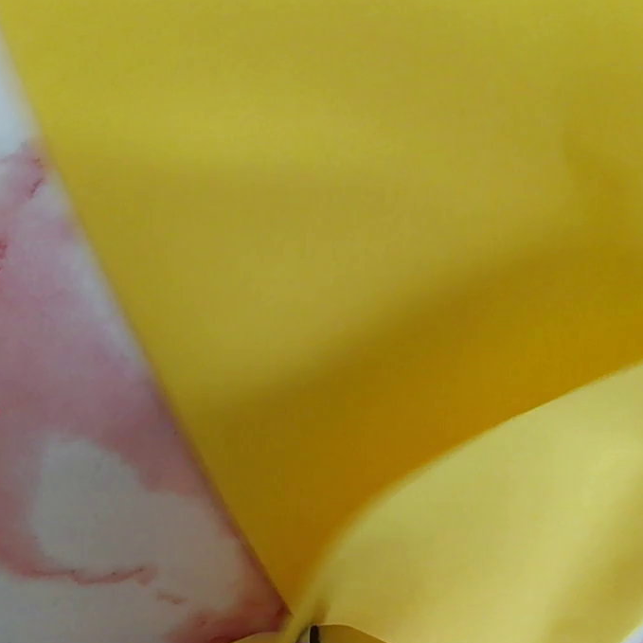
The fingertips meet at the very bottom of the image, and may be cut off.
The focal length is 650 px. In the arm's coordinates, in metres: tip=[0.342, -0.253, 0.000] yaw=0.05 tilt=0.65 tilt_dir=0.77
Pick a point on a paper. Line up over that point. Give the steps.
Paper: at (418, 180)
Spot straight below the gripper: (263, 630)
Gap right in the picture ≈ 0.012 m
Gap up in the picture ≈ 0.066 m
Picture right, in the arm's axes = (cos(yaw), sin(yaw)) = (cos(0.05), sin(0.05)) = (0.999, 0.050)
Picture up, in the arm's axes = (-sin(yaw), cos(yaw)) = (-0.050, 0.999)
Move = gap right × picture right + gap up × picture up = 0.012 × (0.999, 0.050) + 0.066 × (-0.050, 0.999) = (0.009, 0.067) m
Target = tip + move = (0.342, -0.253) + (0.009, 0.067) = (0.351, -0.186) m
Distance to move = √(0.009² + 0.067²) = 0.068 m
Lined up before the move (within 0.02 m)? 0.068 ≥ 0.02, so no
